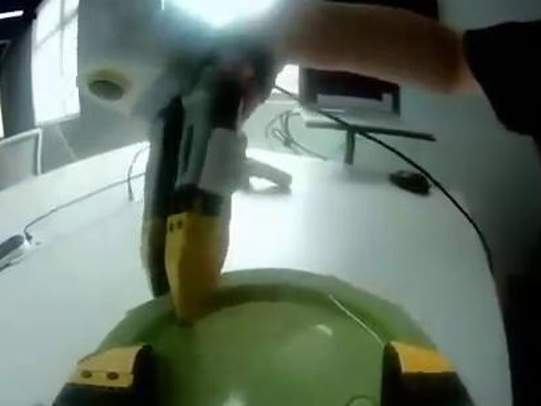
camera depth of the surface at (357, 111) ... 0.845 meters.
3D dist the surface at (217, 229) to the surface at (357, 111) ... 0.836 meters.
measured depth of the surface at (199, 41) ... 0.133 meters.
